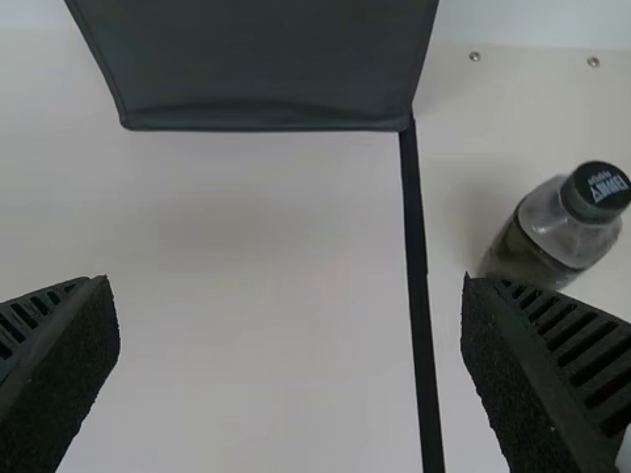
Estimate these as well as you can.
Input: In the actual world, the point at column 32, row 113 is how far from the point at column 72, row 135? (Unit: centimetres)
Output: Approx. 5.5 centimetres.
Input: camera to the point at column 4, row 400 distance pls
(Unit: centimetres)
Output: Approx. 7.6 centimetres.
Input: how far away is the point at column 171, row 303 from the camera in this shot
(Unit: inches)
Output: Approx. 17.8 inches.
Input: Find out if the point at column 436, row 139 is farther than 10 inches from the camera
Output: Yes.
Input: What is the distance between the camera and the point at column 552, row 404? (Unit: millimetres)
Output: Approx. 74 millimetres.
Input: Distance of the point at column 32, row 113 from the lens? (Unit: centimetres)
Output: Approx. 54.3 centimetres.
